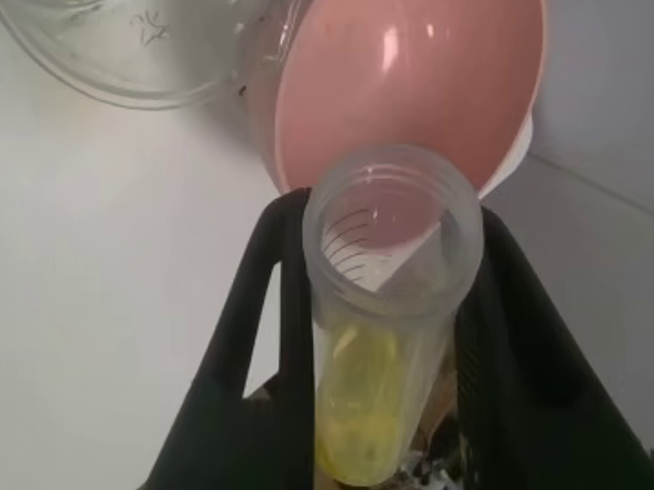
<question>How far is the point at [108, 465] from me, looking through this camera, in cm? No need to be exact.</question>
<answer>36 centimeters</answer>
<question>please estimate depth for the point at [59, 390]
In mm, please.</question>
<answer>310 millimeters</answer>
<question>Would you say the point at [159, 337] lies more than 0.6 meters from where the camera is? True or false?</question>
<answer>false</answer>
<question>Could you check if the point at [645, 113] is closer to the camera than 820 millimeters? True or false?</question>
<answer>true</answer>
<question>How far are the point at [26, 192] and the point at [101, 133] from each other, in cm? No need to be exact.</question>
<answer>4 centimeters</answer>
